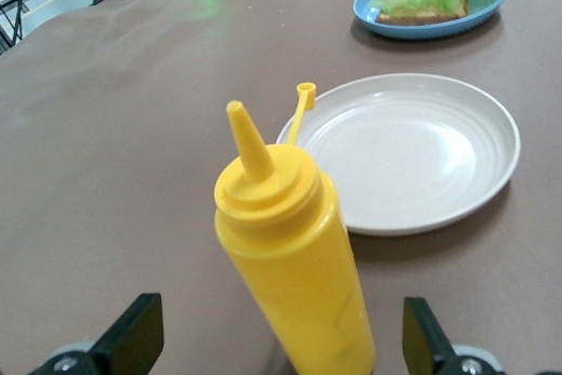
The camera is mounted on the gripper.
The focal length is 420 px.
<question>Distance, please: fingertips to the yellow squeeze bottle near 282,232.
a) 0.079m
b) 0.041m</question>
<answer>b) 0.041m</answer>
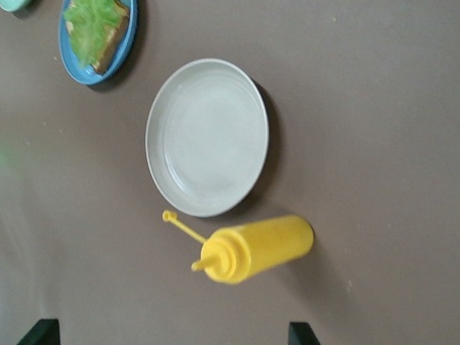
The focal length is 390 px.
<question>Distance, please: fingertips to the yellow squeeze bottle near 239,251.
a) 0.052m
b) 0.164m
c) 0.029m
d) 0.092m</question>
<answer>b) 0.164m</answer>
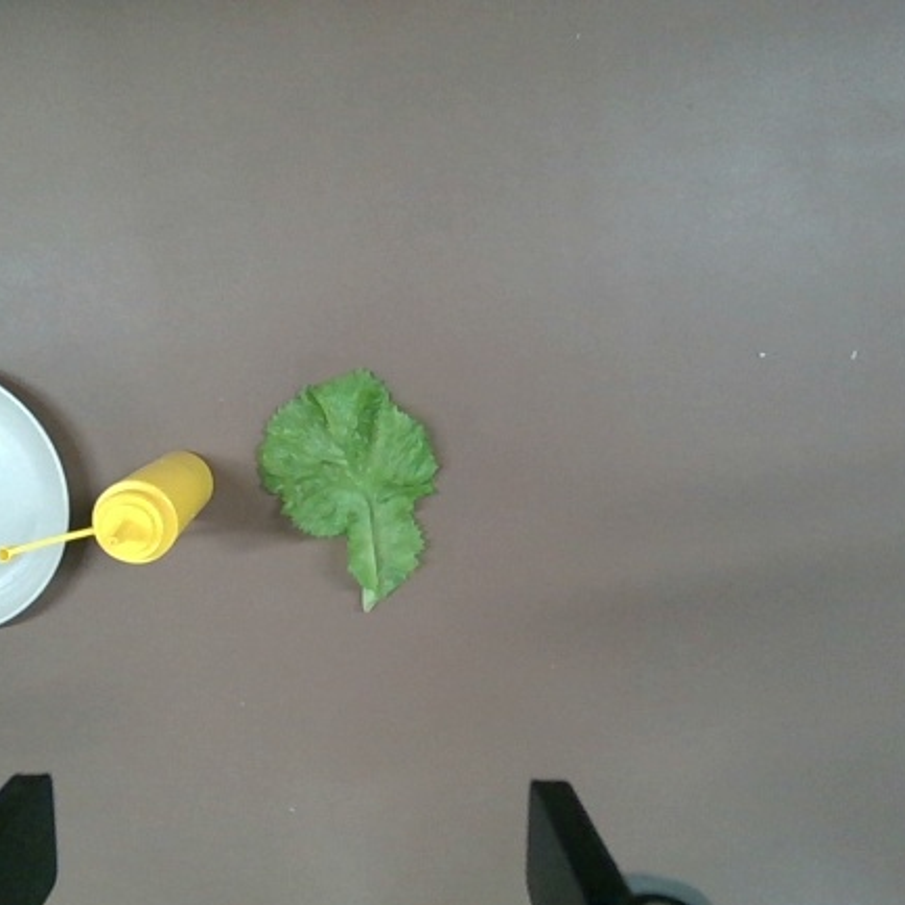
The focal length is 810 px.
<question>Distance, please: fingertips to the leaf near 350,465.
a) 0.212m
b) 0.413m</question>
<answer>b) 0.413m</answer>
